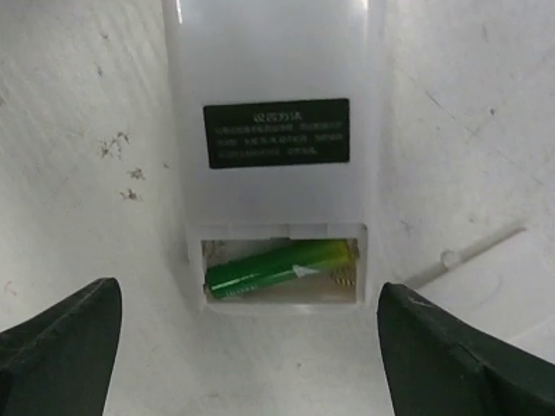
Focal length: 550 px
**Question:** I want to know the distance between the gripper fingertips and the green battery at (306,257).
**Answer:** 0.022 meters

